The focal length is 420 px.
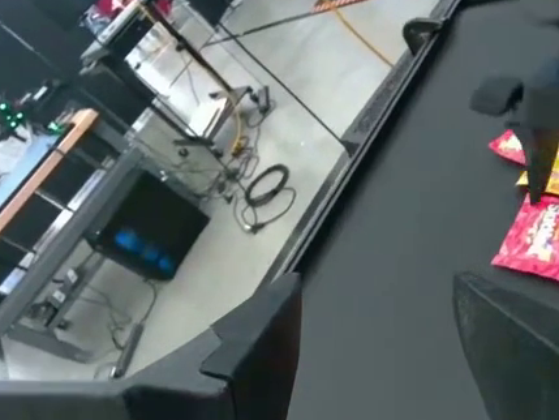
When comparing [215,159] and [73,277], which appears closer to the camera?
[73,277]

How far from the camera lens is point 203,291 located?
2.218m

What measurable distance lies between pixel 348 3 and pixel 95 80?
1881 mm

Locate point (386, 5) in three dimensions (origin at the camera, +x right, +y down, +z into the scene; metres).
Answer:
(0.716, -1.361, 2.774)

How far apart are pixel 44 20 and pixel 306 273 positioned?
2918mm

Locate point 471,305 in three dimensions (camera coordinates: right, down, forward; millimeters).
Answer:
(42, 21, 87)

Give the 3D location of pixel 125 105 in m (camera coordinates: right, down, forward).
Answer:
(-1.061, -0.733, 3.138)

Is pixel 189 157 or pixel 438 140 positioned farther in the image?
pixel 189 157

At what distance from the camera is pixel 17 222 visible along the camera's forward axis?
2565mm

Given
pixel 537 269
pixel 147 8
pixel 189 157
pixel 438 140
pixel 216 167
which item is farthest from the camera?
pixel 189 157

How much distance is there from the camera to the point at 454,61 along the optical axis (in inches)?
23.57

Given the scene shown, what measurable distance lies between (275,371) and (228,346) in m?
0.018

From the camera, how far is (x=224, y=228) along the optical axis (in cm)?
244.0

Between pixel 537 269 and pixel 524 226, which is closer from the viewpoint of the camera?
pixel 537 269

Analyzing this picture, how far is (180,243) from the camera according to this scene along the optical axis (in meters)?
2.536

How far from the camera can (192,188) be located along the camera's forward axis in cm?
285.3

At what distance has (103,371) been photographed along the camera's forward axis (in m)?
2.400

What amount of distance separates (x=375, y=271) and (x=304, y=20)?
3527mm

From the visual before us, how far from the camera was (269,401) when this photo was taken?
7.8 centimetres

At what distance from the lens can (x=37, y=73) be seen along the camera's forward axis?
3175 millimetres

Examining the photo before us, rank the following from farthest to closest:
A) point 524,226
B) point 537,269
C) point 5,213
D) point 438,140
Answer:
1. point 5,213
2. point 438,140
3. point 524,226
4. point 537,269

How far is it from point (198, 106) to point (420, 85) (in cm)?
299.8

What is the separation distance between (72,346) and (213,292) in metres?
1.011
